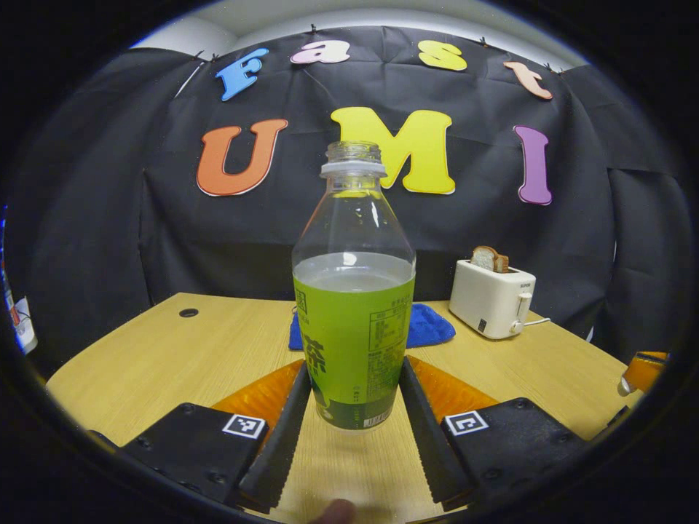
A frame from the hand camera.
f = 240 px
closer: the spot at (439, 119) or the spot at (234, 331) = spot at (234, 331)
